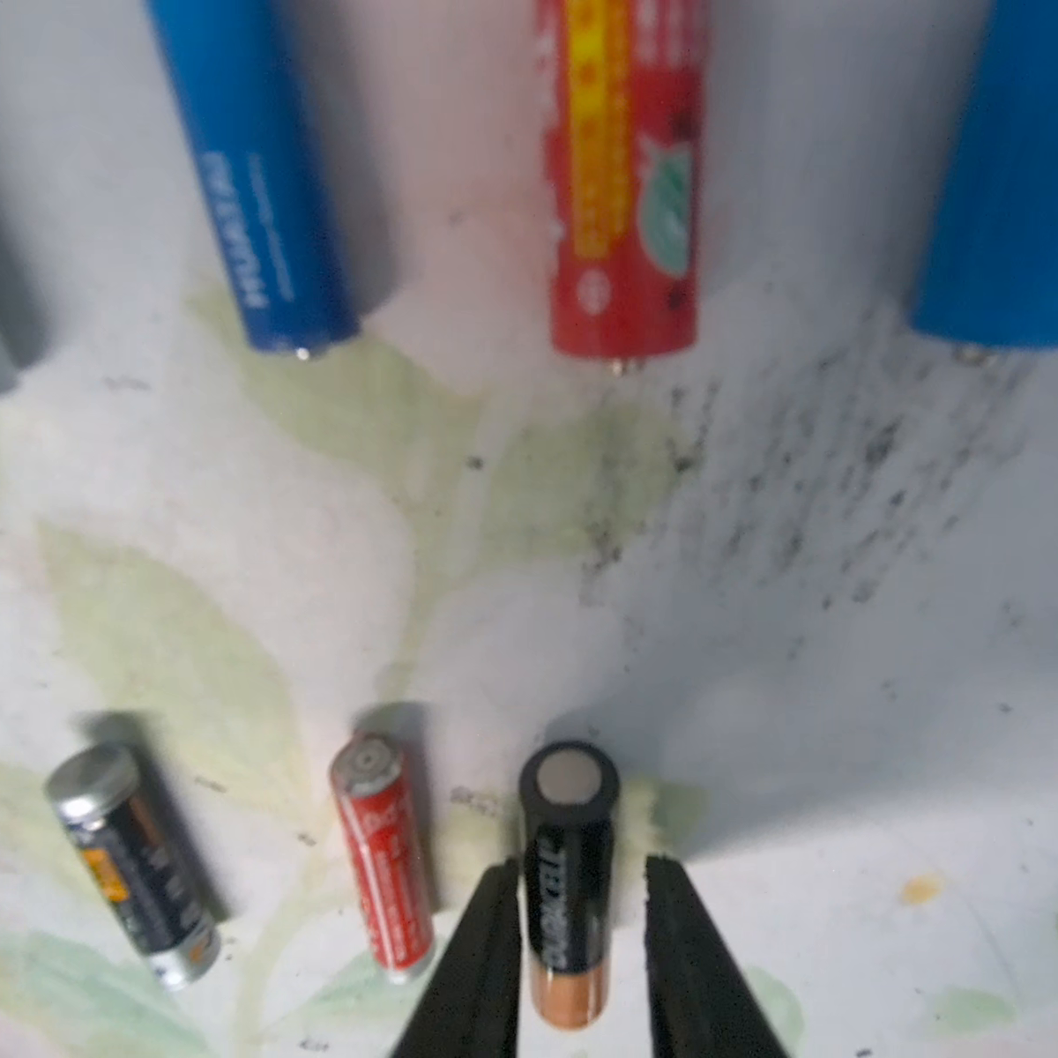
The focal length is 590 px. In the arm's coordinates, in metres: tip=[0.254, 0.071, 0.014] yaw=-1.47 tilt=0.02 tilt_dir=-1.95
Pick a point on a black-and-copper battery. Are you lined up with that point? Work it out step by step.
Black-and-copper battery: at (564, 807)
Going straight down, the gripper lands at: (569, 883)
Gap right in the picture ~ -0.002 m
Gap up in the picture ~ 0.024 m
Picture right, in the arm's axes = (cos(yaw), sin(yaw)) = (cos(-1.47), sin(-1.47)) = (0.101, -0.995)
Picture up, in the arm's axes = (-sin(yaw), cos(yaw)) = (0.995, 0.101)
Move = gap right * picture right + gap up * picture up = -0.002 * (0.101, -0.995) + 0.024 * (0.995, 0.101) = (0.024, 0.004) m
Target = tip + move = (0.254, 0.071) + (0.024, 0.004) = (0.278, 0.075) m
Length of the move = sqrt(0.024**2 + 0.004**2) = 0.024 m
Lined up (within 0.02 m)? 0.024 >= 0.02, so no
